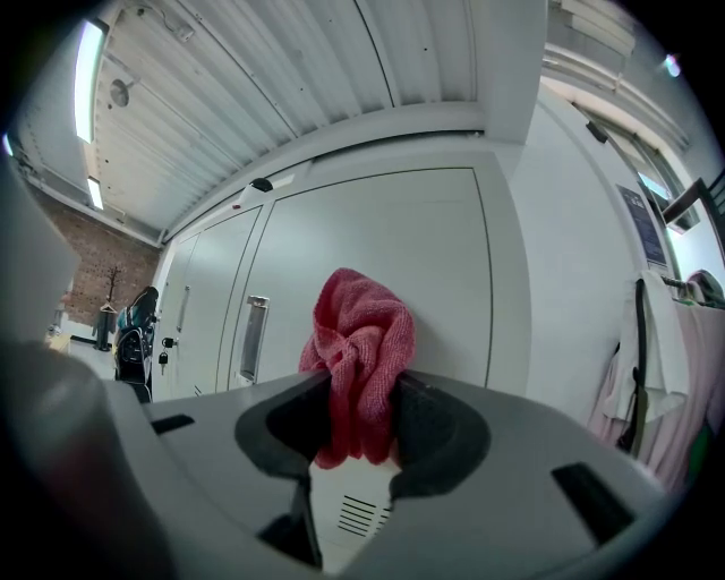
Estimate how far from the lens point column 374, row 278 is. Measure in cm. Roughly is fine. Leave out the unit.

14

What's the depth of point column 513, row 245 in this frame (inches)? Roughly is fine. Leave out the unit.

4

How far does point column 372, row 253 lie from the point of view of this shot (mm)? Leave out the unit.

146

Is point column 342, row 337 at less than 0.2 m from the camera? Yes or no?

yes

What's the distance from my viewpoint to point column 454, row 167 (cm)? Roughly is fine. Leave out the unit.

14

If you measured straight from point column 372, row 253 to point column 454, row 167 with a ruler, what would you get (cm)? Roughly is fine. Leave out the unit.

13

